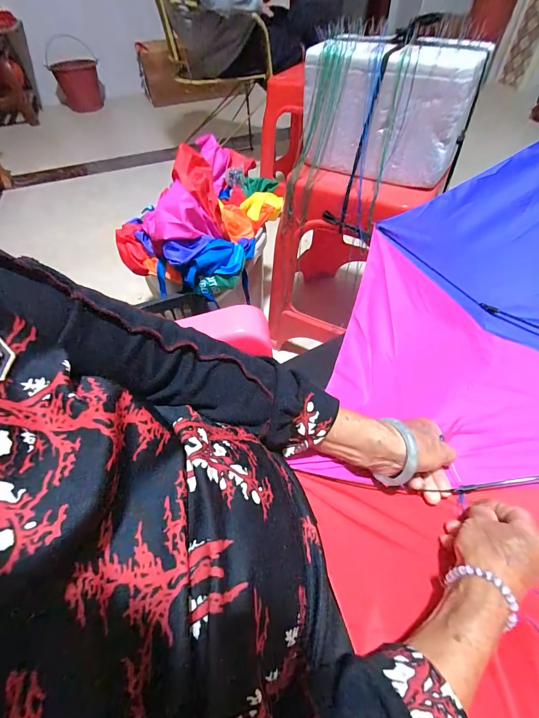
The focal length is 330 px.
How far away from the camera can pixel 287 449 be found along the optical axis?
1.142 ft

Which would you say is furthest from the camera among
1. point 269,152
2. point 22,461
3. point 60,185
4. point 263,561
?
point 269,152

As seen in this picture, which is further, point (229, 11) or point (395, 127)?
point (229, 11)

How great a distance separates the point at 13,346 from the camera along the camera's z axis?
0.611 feet

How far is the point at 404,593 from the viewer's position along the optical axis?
0.297m

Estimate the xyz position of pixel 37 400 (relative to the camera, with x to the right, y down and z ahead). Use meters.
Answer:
(-0.127, 0.023, 0.183)

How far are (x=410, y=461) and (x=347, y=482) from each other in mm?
74

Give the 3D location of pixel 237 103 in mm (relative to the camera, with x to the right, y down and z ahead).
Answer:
(-164, -1299, 1692)

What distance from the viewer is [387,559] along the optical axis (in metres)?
0.320

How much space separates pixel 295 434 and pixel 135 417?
0.545 feet

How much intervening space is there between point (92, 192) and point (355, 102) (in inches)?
52.93

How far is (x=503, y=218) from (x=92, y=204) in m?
1.537

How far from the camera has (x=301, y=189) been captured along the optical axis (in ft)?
2.217

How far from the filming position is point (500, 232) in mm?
506

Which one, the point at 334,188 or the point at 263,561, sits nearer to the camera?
the point at 263,561

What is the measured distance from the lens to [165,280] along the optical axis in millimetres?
760

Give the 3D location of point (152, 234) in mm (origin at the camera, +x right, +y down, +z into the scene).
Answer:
(-243, -258, 691)

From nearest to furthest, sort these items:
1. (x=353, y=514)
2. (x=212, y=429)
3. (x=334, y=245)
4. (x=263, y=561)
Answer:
(x=263, y=561), (x=212, y=429), (x=353, y=514), (x=334, y=245)

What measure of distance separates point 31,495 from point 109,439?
0.041m

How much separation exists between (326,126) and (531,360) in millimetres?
539

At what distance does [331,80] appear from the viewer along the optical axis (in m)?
0.588

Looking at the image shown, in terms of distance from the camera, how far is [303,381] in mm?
340
